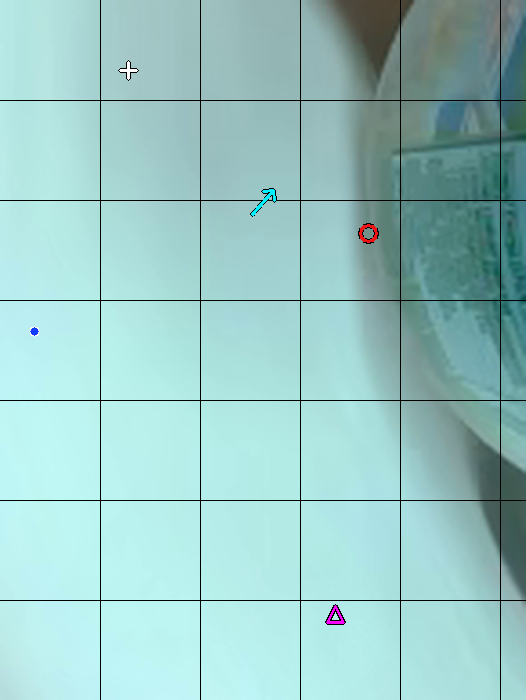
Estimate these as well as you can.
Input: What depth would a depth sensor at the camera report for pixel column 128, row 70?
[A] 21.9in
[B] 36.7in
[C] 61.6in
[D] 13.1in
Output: [A] 21.9in
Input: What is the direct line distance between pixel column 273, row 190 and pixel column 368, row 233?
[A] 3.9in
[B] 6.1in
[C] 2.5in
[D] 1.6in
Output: [C] 2.5in
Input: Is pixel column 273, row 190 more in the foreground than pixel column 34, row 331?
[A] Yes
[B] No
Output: [B] No
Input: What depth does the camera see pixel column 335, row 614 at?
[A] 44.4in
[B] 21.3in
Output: [B] 21.3in
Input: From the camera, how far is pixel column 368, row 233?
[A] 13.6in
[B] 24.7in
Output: [B] 24.7in
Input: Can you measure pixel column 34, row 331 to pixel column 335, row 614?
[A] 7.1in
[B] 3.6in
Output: [A] 7.1in
